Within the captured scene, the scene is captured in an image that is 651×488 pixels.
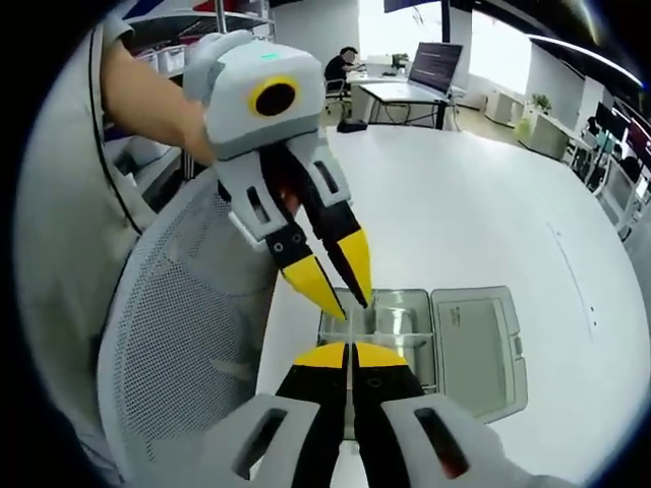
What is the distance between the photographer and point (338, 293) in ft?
0.760

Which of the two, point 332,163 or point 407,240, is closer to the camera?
point 332,163

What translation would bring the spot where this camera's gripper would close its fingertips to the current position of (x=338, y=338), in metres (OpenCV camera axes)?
(-0.014, 0.037, 0.076)

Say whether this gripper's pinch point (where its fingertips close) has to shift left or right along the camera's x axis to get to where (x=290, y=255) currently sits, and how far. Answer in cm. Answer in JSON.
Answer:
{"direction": "left", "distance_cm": 4.1}

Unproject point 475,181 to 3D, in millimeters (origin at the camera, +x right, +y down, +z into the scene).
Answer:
(321, -157, 424)

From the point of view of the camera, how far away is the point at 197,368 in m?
0.195

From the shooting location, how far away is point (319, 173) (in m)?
0.136

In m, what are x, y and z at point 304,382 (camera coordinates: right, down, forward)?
(-0.014, 0.050, 0.067)

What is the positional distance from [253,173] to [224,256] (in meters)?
0.189

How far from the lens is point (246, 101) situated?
0.082 metres

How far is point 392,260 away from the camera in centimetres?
30.6

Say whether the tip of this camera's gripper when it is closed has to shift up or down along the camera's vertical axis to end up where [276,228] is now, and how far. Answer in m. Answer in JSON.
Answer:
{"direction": "up", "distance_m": 0.066}

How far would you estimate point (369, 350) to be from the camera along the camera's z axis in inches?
3.79

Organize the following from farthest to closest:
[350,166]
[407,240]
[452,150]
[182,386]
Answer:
[452,150]
[350,166]
[407,240]
[182,386]

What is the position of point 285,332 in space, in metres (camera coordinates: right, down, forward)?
(-0.070, 0.108, 0.249)

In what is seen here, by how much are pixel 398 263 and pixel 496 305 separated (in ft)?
0.505

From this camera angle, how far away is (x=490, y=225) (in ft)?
1.105

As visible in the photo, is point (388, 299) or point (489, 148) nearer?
point (388, 299)

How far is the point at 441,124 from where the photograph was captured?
77.3cm

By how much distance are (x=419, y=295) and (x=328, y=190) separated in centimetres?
16.0

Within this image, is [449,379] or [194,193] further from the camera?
[194,193]

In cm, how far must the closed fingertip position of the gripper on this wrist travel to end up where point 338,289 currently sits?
10.9

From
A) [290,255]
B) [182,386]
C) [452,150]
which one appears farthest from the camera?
[452,150]

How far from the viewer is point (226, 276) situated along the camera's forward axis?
0.873 feet

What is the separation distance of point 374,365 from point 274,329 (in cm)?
20.6

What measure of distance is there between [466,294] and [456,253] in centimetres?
9.8

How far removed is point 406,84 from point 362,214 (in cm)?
82.5
